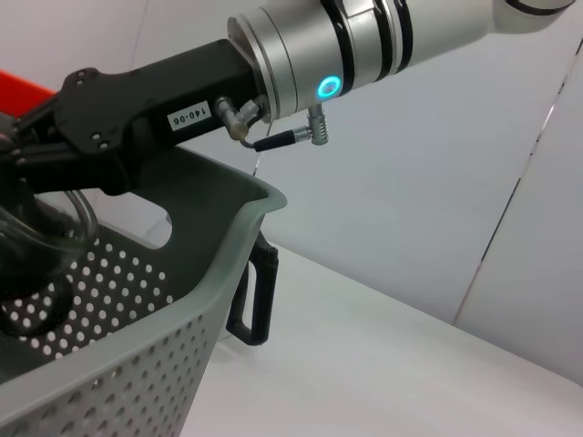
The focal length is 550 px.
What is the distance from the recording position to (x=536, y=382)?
73.7 cm

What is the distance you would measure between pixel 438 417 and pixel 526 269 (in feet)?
1.198

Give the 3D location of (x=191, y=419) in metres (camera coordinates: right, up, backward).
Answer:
(-0.068, -0.145, -0.408)

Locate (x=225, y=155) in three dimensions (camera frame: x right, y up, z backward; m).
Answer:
(-0.089, 0.099, -0.822)

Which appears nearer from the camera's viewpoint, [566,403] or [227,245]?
[227,245]

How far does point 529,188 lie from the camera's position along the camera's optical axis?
0.808m

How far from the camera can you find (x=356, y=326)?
698mm

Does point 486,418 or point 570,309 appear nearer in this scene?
point 486,418

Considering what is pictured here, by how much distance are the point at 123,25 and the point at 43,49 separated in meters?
0.092

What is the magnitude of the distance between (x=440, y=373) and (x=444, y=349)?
90 millimetres

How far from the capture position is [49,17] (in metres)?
0.450

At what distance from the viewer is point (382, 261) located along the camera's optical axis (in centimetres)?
88.4

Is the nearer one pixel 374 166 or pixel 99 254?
pixel 99 254

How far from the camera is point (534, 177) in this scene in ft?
2.640

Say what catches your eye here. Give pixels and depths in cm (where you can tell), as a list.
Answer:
- cup [41, 240]
- bin wall [138, 365]: 19.3 cm

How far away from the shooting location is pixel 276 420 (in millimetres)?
444

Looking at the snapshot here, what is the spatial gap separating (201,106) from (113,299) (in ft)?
0.451

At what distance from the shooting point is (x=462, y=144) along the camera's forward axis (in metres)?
0.827
